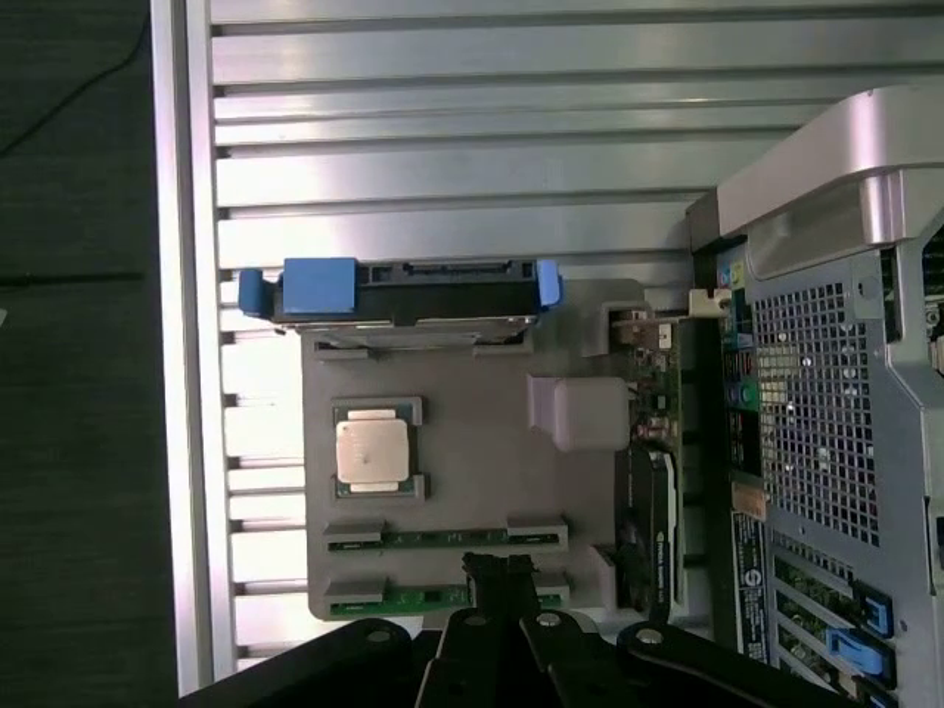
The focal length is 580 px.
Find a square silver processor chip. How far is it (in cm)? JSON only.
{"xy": [372, 452], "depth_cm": 35.0}
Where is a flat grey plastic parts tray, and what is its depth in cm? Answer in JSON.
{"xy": [474, 441], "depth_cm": 36.4}
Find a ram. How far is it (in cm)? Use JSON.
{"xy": [391, 599], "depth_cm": 34.7}
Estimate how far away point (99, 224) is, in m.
1.206
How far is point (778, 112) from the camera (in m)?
0.382
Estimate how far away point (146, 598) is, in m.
1.176
